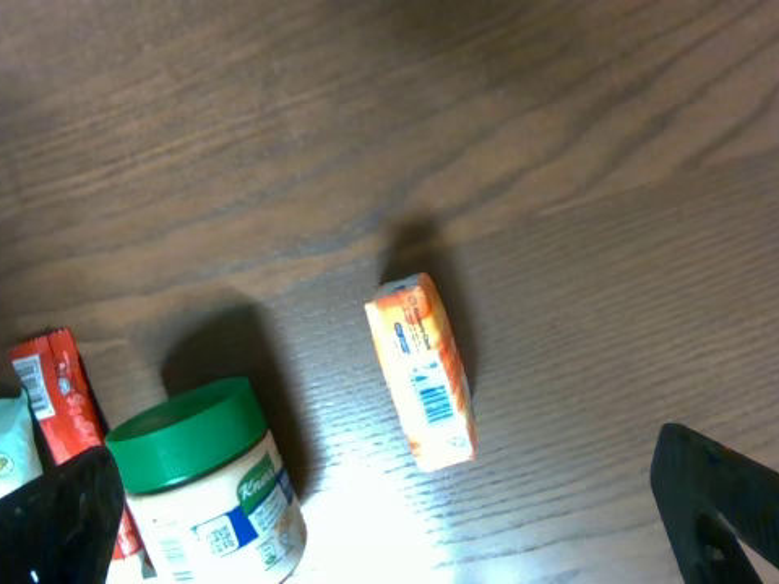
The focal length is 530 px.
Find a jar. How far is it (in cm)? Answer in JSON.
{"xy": [210, 495], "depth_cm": 20.9}
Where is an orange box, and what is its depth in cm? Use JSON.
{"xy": [416, 347], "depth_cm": 20.6}
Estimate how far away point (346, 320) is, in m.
0.261
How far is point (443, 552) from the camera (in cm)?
27.3
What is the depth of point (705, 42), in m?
0.234
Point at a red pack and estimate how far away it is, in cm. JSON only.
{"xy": [44, 357], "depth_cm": 26.7}
